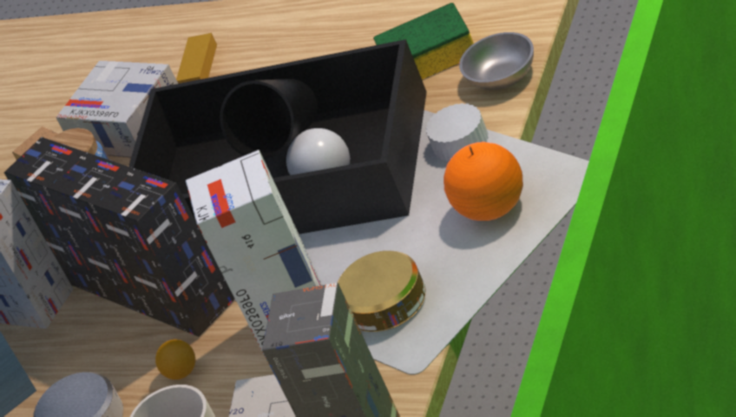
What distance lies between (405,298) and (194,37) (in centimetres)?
60.7

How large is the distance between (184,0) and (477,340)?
129.2cm

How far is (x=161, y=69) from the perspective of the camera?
246.6cm

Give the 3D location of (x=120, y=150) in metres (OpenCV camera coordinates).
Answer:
(-0.282, -0.066, 2.456)

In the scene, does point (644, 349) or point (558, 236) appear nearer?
point (644, 349)

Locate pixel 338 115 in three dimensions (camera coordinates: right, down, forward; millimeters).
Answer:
(-32, -102, 2380)

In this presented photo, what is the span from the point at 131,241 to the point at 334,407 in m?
0.34

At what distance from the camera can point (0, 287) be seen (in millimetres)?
2256

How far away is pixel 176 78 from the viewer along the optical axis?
8.239 feet

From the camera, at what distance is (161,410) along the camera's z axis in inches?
79.47

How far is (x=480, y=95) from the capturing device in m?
2.33

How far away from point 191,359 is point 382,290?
204 mm

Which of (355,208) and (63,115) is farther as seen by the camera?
(63,115)

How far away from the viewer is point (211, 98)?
7.870 feet

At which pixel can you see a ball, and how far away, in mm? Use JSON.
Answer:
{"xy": [175, 359], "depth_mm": 2124}

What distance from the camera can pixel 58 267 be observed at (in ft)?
7.51

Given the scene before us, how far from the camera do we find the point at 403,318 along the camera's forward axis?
6.872 ft

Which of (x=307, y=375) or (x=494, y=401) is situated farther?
(x=494, y=401)
